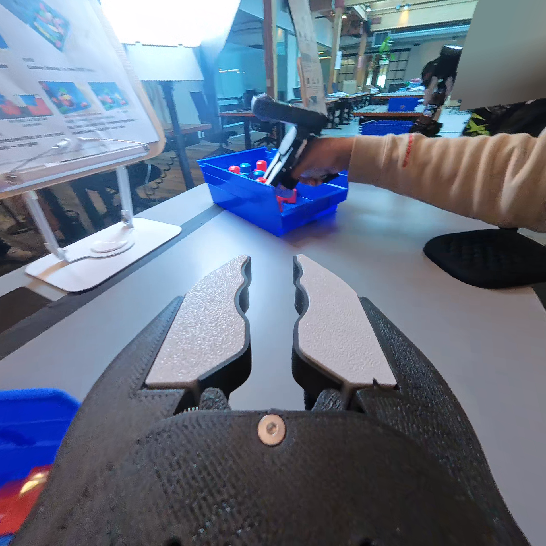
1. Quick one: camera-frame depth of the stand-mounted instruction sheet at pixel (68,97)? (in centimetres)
31.5 centimetres
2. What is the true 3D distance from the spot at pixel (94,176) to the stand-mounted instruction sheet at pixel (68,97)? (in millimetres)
1492 millimetres
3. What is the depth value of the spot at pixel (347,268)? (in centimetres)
36.9 centimetres
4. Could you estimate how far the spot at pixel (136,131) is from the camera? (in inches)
15.5 inches
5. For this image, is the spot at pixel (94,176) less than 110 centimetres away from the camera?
nope
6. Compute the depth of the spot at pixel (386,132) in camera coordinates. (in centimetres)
123.3 centimetres
